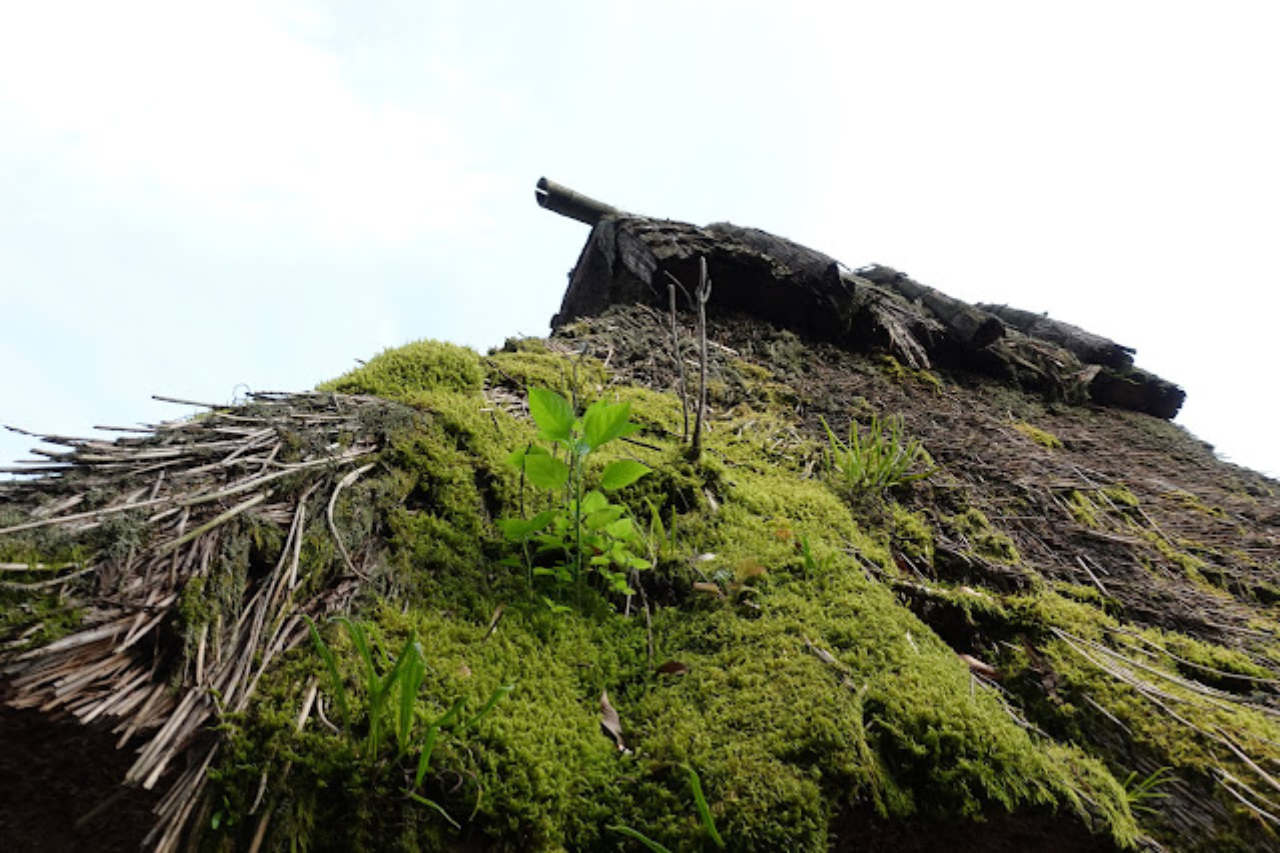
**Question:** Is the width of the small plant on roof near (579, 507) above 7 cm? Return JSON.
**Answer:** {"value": true}

